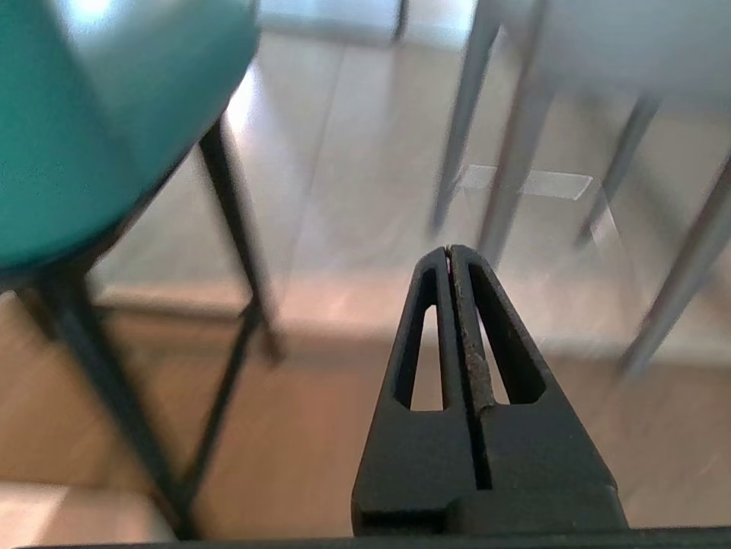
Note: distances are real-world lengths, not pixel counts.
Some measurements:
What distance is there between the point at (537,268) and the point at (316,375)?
606 millimeters
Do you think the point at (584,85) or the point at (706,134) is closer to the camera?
the point at (584,85)
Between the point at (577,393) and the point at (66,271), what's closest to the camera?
the point at (66,271)
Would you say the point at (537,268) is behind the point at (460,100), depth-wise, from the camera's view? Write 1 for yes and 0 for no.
1
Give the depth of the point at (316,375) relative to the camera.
907 millimeters
